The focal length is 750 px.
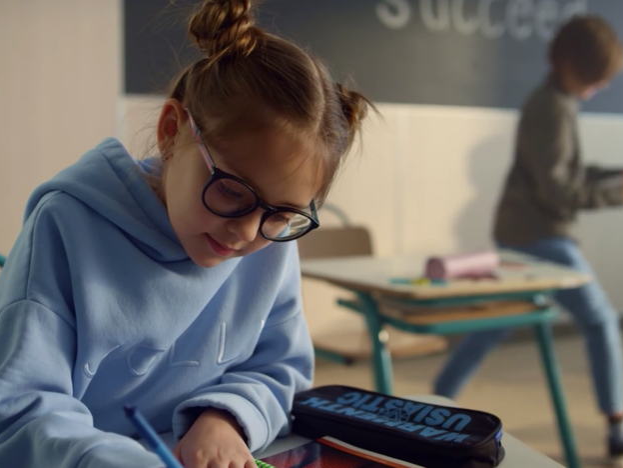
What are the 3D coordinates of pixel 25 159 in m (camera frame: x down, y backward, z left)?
(-0.21, -2.11, 0.81)

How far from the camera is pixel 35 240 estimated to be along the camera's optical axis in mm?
714

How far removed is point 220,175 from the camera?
0.70 meters

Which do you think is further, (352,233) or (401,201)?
(401,201)

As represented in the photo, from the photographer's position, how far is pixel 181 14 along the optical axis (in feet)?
3.06

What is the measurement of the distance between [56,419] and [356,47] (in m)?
2.93

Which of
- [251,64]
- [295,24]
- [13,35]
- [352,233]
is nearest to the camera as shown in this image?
[251,64]

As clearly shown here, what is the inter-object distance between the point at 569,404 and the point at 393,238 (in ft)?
3.50

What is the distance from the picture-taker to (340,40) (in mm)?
3291

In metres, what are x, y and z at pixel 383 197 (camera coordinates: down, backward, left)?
(-0.17, -3.47, -0.34)

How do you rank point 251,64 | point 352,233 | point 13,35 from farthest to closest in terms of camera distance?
point 352,233 > point 13,35 > point 251,64

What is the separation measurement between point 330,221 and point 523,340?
1.47 meters

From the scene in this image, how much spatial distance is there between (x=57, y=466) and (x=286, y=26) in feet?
8.87

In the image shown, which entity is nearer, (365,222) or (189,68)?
(189,68)

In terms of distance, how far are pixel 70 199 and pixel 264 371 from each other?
0.29m

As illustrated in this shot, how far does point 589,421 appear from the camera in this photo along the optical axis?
2.82 metres

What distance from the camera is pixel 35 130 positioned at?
2.12 meters

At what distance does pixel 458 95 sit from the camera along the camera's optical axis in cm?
368

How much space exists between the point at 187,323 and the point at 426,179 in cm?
291

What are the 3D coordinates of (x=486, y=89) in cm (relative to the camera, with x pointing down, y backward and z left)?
(-73, -377, -89)

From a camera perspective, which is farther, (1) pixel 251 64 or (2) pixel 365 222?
(2) pixel 365 222

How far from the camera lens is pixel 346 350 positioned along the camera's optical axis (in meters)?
2.19

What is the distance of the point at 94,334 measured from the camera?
28.3 inches
